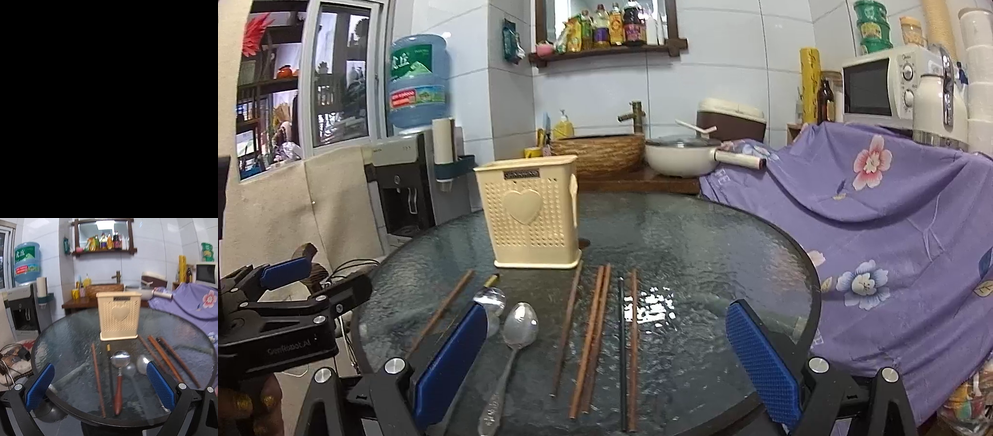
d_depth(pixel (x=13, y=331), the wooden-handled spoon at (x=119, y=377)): 24.1 inches
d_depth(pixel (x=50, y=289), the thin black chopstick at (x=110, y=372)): 28.9 inches
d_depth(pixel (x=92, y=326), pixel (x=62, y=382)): 11.5 inches
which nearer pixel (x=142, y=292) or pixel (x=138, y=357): pixel (x=138, y=357)
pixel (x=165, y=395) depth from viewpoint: 2.7 inches
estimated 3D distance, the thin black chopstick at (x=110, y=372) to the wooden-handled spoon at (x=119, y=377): 1.3 inches
